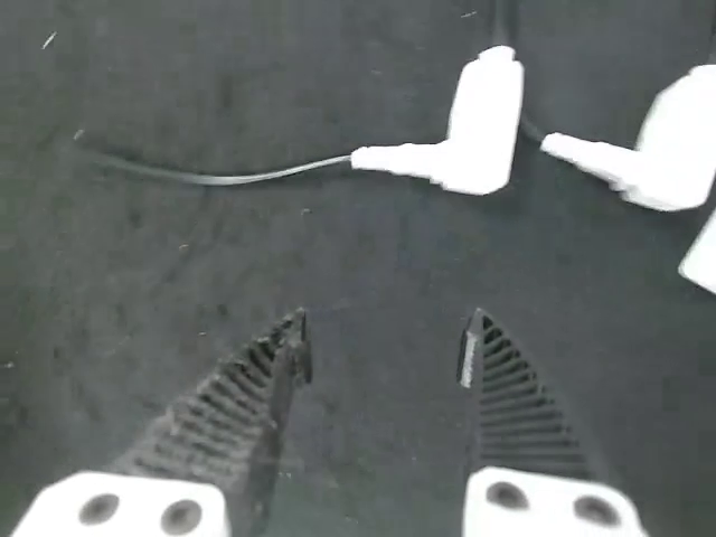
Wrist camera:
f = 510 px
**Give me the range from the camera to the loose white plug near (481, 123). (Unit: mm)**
201 mm

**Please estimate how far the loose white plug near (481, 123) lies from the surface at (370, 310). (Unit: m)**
0.095 m

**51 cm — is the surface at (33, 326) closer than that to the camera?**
Yes

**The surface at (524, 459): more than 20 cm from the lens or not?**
No

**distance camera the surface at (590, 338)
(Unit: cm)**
23.3 cm

